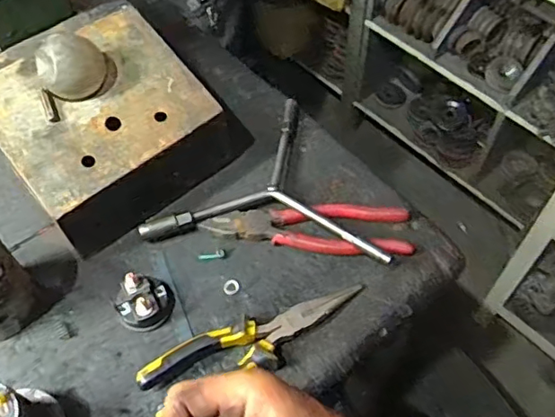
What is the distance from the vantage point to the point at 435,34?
1.36m

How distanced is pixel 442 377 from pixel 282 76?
1349 millimetres

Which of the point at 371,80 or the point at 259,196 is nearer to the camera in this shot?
the point at 259,196

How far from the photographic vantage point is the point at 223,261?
1.732ft

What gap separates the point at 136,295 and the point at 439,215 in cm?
135.6

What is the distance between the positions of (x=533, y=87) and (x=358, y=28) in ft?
1.61

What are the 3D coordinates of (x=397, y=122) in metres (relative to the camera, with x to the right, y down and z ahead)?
(0.331, -0.237, 1.559)

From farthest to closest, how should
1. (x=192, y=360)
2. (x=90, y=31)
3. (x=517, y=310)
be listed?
(x=517, y=310) → (x=90, y=31) → (x=192, y=360)

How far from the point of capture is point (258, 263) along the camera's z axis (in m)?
0.53

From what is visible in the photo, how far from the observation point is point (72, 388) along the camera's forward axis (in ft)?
1.54

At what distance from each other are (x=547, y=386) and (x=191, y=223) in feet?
3.63

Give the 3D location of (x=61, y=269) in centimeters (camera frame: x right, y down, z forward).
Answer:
(-20.5, 5.8, 53.5)

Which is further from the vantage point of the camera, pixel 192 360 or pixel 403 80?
pixel 403 80

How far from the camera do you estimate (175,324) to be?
49.7 centimetres

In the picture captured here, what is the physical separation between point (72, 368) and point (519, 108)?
1081 mm

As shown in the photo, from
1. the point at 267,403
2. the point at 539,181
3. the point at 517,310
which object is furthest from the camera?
the point at 539,181

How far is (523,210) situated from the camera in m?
1.42

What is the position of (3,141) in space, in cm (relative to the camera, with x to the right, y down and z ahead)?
(-23.8, -5.8, 48.9)

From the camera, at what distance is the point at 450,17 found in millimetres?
1330

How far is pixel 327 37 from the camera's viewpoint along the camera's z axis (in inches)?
63.88

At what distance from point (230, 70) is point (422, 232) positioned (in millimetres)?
297

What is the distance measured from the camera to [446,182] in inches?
64.42

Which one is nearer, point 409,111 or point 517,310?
point 517,310
